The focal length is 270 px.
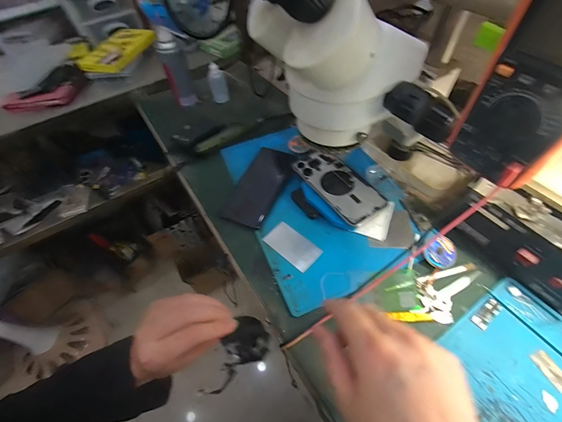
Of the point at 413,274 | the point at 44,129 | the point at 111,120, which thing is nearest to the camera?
the point at 413,274

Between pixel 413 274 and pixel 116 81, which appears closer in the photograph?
pixel 413 274

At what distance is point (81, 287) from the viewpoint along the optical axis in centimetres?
108.7

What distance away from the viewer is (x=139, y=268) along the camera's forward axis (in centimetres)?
115.7

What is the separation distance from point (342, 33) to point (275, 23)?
67 mm

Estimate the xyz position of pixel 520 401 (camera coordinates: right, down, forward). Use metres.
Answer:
(0.249, 0.198, 0.282)

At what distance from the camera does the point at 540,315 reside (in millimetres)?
325

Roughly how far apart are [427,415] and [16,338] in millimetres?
1168

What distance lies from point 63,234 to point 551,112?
4.423ft

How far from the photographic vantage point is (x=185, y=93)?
641 millimetres

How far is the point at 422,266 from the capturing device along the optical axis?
0.372 metres

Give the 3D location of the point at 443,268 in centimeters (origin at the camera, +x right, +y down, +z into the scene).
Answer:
(21.9, 7.7, 36.5)

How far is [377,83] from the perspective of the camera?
0.249m

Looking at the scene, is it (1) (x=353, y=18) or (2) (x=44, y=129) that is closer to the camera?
(1) (x=353, y=18)

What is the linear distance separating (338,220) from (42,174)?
0.932 metres

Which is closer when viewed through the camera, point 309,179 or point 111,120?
point 309,179

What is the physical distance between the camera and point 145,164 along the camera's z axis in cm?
82.8

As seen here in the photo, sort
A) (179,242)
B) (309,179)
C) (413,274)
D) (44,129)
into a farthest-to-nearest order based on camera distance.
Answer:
(179,242) > (44,129) > (309,179) > (413,274)

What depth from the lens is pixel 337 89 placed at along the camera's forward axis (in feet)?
0.763

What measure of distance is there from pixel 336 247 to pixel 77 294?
3.817ft

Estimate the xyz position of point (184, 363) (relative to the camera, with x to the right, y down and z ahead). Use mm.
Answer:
(-103, 162, 288)

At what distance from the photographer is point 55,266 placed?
105.2 cm

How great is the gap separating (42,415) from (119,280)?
3.057 ft
